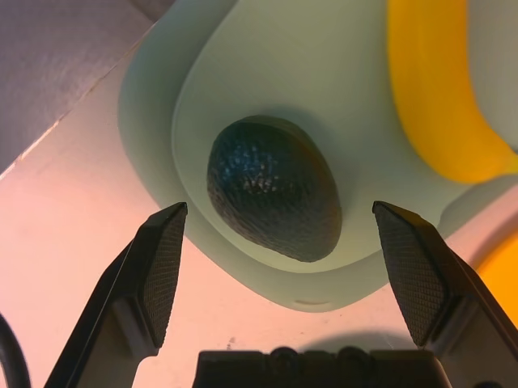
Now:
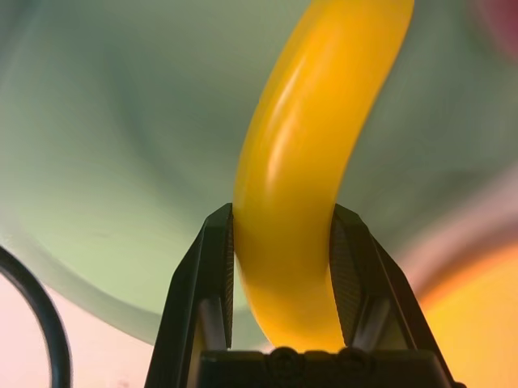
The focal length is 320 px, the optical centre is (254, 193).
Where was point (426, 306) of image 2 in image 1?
[500, 267]
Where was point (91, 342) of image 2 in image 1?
[211, 316]
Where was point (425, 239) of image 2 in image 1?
[499, 209]
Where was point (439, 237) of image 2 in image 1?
[509, 206]
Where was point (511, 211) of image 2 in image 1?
out of view
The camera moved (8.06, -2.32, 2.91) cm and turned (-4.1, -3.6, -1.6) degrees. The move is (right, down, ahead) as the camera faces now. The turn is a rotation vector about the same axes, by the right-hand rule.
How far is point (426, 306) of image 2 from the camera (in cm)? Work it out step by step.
Same point in image 1: (500, 267)
Lens distortion: small
With the camera's turn undone = (500, 267) rotated by (4.1, 3.6, 1.6) degrees = (528, 254)
Disparity in x = 528 - 426 = 102 px
Pixels from centre = 528 - 254 = 274 px
Depth = (focal length · move right - pixels from centre · move ahead) / disparity = (320 · 8.06 - 274 · 2.91) / 102 = (2579.2 - 797.34) / 102 = 1781.86 / 102 = 17.5 cm
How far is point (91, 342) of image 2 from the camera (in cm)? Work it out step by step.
Same point in image 1: (211, 316)
Lens distortion: small
With the camera's turn undone = (211, 316) rotated by (4.1, 3.6, 1.6) degrees = (229, 289)
Disparity in x = 229 - 91 = 138 px
Pixels from centre = 229 - 254 = -25 px
Depth = (focal length · move right - pixels from centre · move ahead) / disparity = (320 · 8.06 - (-25) · 2.91) / 138 = (2579.2 - (-72.75)) / 138 = 2651.95 / 138 = 19.2 cm
